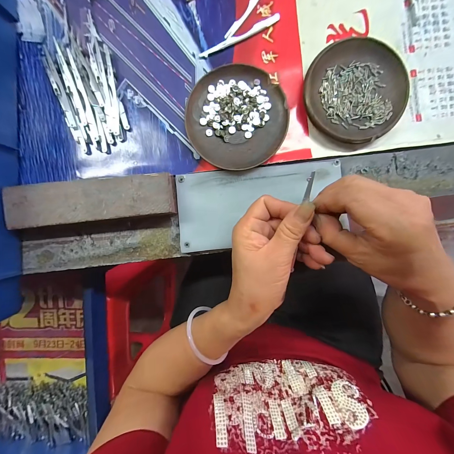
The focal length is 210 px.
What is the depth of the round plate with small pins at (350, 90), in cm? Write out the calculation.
Edges: (356, 37), (356, 144)
Physical size: about 12.4 cm
Size in the image = 144 - 37 = 107 px
Depth = focal length * physical size / size in the image = 210 * 12.4 / 107 = 24.3 cm
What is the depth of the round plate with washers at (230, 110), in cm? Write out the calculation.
Edges: (237, 64), (237, 170)
Physical size: about 12.5 cm
Size in the image = 170 - 64 = 106 px
Depth = focal length * physical size / size in the image = 210 * 12.5 / 106 = 24.8 cm
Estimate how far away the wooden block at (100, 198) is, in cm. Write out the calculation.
Edges: (3, 208), (174, 190)
Physical size: about 20.0 cm
Size in the image = sqrt((174 - 3)^2 + (208 - 190)^2) = 172 px
Depth = focal length * physical size / size in the image = 210 * 20.0 / 172 = 24.4 cm
